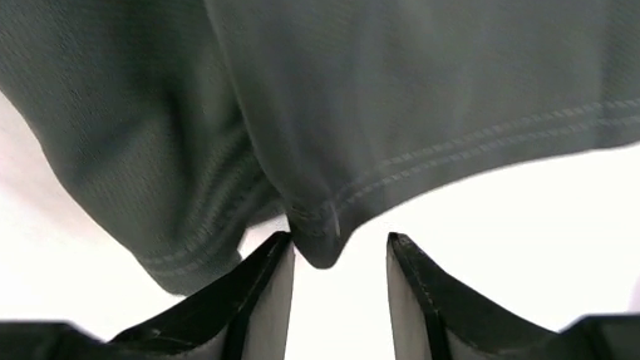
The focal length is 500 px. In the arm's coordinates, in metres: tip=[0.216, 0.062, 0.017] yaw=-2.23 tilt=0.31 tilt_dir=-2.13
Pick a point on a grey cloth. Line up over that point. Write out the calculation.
Grey cloth: at (221, 49)
Where the gripper would land: (335, 234)
Gap right in the picture: about -0.021 m
Gap up in the picture: about 0.061 m
Picture right, in the arm's axes = (cos(yaw), sin(yaw)) = (cos(-2.23), sin(-2.23)) = (-0.612, -0.790)
Picture up, in the arm's axes = (-sin(yaw), cos(yaw)) = (0.790, -0.612)
Move = gap right * picture right + gap up * picture up = -0.021 * (-0.612, -0.790) + 0.061 * (0.790, -0.612) = (0.061, -0.021) m
Target = tip + move = (0.216, 0.062) + (0.061, -0.021) = (0.277, 0.041) m
Distance to move = sqrt(0.061^2 + (-0.021)^2) = 0.065 m
Lined up to begin with (within 0.02 m)? 0.065 >= 0.02, so no
